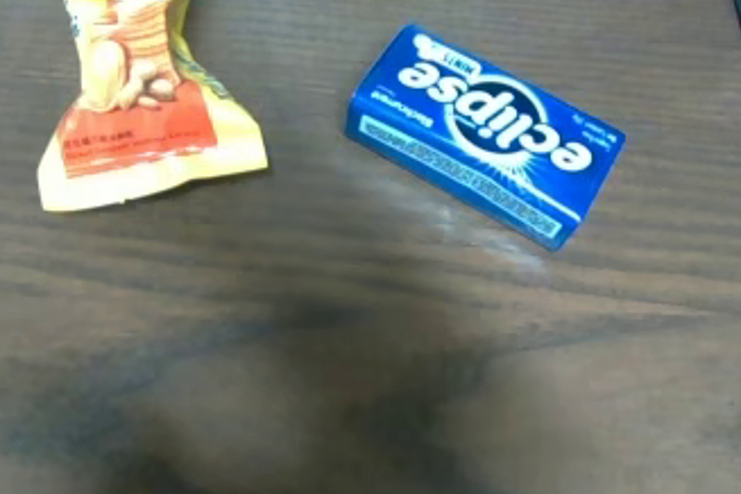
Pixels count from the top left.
1. Grasp planning: width of the blue Eclipse gum box in mm? Answer in JSON.
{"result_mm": 38}
2. What's the overall length of the blue Eclipse gum box in mm? Answer in JSON.
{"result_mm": 76}
3. From this vantage point, how far off is the blue Eclipse gum box in mm? Answer in JSON.
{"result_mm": 216}
4. what depth is the yellow-orange snack packet at
Answer in mm. Answer in JSON.
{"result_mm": 210}
